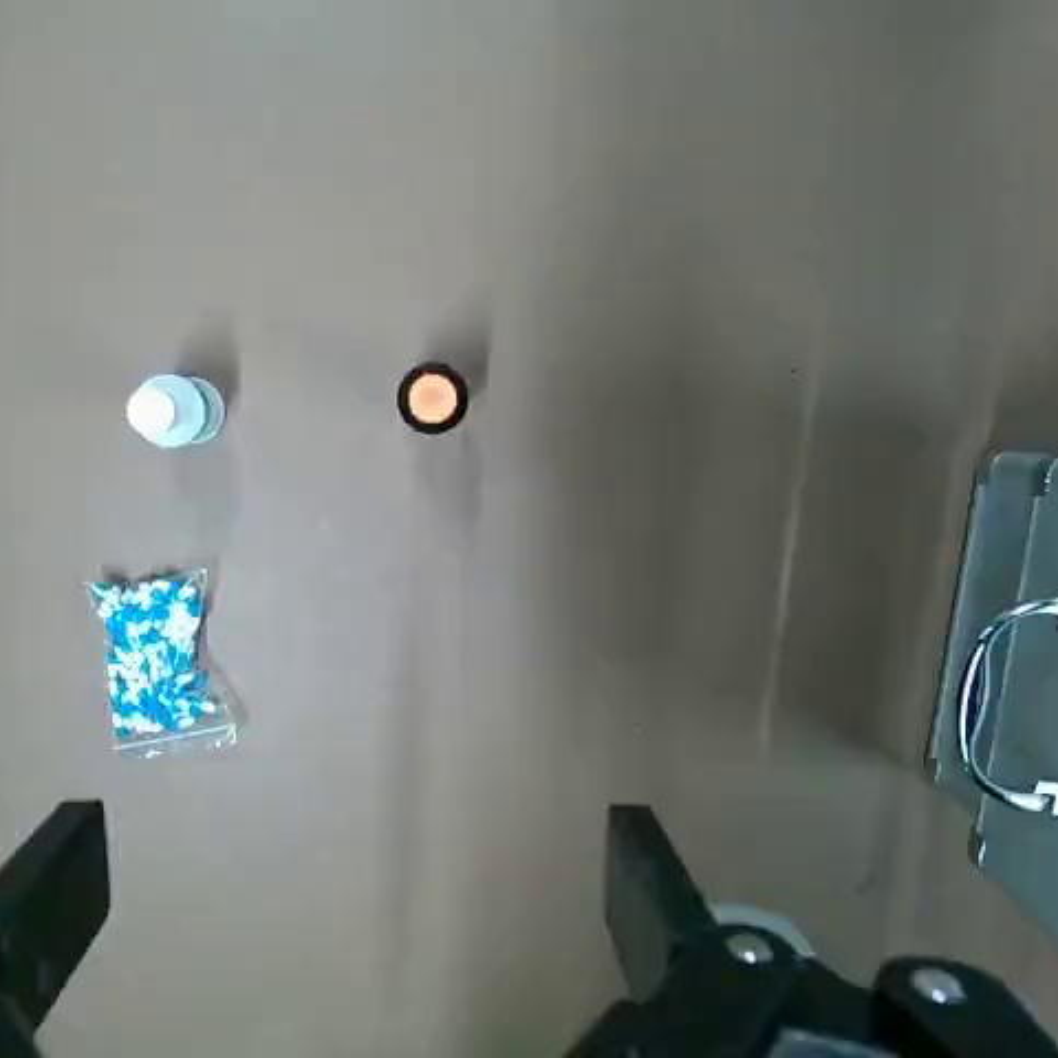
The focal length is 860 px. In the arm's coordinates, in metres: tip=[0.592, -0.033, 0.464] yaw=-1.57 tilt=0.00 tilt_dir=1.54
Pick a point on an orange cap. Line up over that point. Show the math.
Orange cap: at (430, 400)
Where the gripper would land: (407, 530)
Gap right in the image ≈ 0.016 m
Gap up in the image ≈ 0.088 m
Image right, in the arm's axes = (cos(yaw), sin(yaw)) = (cos(-1.57), sin(-1.57)) = (0.001, -1.000)
Image up, in the arm's axes = (-sin(yaw), cos(yaw)) = (1.000, 0.001)
Move = gap right * image right + gap up * image up = 0.016 * (0.001, -1.000) + 0.088 * (1.000, 0.001) = (0.088, -0.016) m
New position = tip + move = (0.592, -0.033) + (0.088, -0.016) = (0.680, -0.049) m
Length of the move = sqrt(0.088^2 + (-0.016)^2) = 0.089 m
Lined up to begin with (within 0.02 m)? 0.089 >= 0.02, so no
